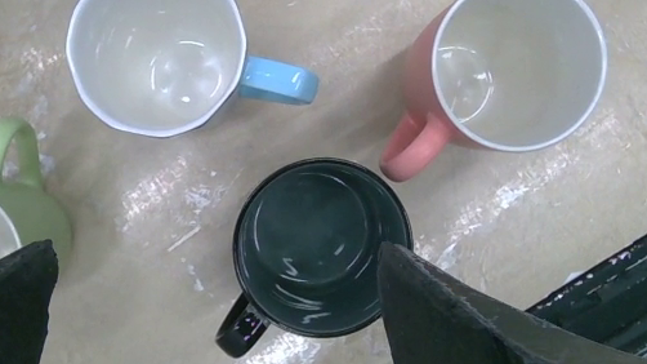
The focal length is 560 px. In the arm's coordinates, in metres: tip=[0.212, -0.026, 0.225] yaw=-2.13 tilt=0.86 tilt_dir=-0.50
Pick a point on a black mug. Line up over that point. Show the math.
Black mug: at (322, 212)
Where the gripper would land: (243, 217)
Gap right in the picture: about 0.045 m
Gap up in the picture: about -0.002 m
Picture right, in the arm's axes = (cos(yaw), sin(yaw)) = (cos(-2.13), sin(-2.13)) = (-0.531, -0.848)
Picture up, in the arm's axes = (-sin(yaw), cos(yaw)) = (0.848, -0.531)
Move = gap right * picture right + gap up * picture up = 0.045 * (-0.531, -0.848) + (-0.002) * (0.848, -0.531) = (-0.026, -0.037) m
Goal = tip + move = (0.212, -0.026) + (-0.026, -0.037) = (0.186, -0.063) m
Length of the move = sqrt((-0.026)^2 + (-0.037)^2) = 0.045 m
Lined up before the move (within 0.02 m)? 0.045 >= 0.02, so no
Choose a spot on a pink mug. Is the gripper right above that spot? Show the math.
Pink mug: at (504, 62)
Where the gripper would land: (243, 217)
Gap right in the picture: about 0.158 m
Gap up in the picture: about 0.092 m
Picture right, in the arm's axes = (cos(yaw), sin(yaw)) = (cos(-2.13), sin(-2.13)) = (-0.531, -0.848)
Picture up, in the arm's axes = (-sin(yaw), cos(yaw)) = (0.848, -0.531)
Move = gap right * picture right + gap up * picture up = 0.158 * (-0.531, -0.848) + 0.092 * (0.848, -0.531) = (-0.006, -0.183) m
Goal = tip + move = (0.212, -0.026) + (-0.006, -0.183) = (0.206, -0.209) m
Length of the move = sqrt((-0.006)^2 + (-0.183)^2) = 0.183 m
Lined up (within 0.02 m)? 0.183 >= 0.02, so no
